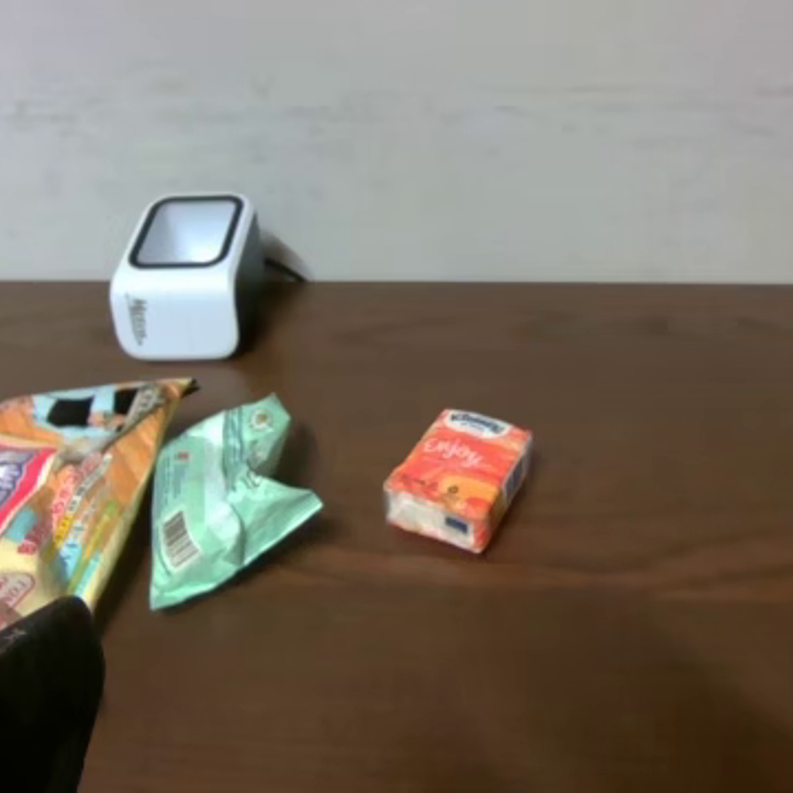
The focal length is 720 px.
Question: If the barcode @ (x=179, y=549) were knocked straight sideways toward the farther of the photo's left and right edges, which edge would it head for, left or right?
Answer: right

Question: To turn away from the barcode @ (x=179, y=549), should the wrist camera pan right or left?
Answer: right

